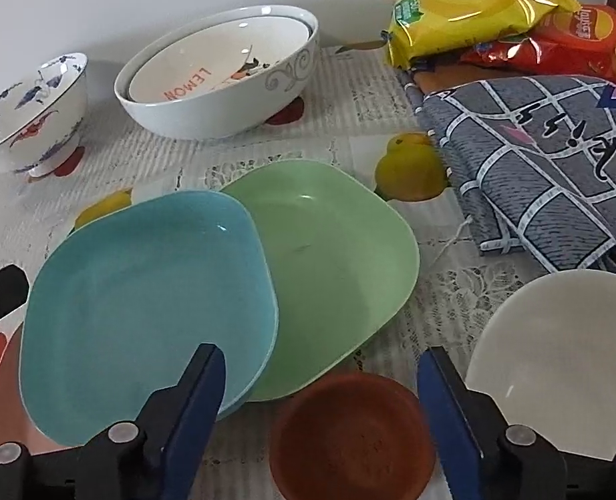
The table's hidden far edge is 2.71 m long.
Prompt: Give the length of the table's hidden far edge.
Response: 2.71 m

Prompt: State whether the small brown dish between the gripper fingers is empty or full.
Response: The small brown dish is empty.

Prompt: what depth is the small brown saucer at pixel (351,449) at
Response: 17.9 cm

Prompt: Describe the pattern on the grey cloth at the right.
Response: The grey cloth has a grid of pale lines with some dark lettering.

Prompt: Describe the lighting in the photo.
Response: Soft and somewhat dim

